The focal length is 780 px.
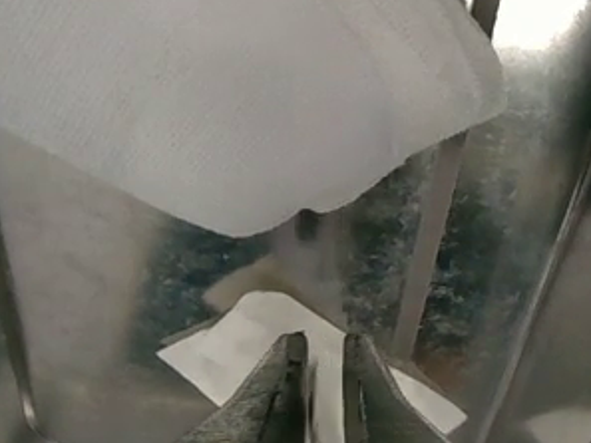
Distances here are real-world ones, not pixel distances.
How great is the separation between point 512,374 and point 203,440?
0.350ft

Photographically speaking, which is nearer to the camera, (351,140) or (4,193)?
(351,140)

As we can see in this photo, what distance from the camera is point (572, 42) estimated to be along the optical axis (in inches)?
5.00

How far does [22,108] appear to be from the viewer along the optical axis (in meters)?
0.114

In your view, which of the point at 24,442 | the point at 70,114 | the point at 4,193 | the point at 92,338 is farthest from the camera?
the point at 24,442

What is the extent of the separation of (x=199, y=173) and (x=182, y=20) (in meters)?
0.027

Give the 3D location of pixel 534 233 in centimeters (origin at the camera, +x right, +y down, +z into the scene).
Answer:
(4.8, 0.2, 15.3)

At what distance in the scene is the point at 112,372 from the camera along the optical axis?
19.3 cm

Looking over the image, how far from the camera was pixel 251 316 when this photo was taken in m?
0.172

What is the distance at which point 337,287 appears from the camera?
0.167 meters

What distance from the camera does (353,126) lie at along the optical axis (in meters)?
0.115

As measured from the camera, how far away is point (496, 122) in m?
0.138

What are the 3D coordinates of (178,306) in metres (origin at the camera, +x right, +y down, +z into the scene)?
(-0.026, 0.019, 0.176)

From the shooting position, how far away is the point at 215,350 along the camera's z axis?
180mm

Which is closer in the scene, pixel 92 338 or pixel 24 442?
pixel 92 338

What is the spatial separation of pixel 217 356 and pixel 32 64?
0.297ft

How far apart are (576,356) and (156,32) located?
0.096 metres

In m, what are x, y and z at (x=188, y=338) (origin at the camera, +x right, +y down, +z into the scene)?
(-0.024, 0.027, 0.181)

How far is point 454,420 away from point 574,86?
9.5cm

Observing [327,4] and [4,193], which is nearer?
[327,4]

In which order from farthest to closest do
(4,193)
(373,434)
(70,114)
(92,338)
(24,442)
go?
(24,442) > (92,338) > (4,193) > (70,114) > (373,434)

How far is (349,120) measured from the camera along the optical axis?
115 mm
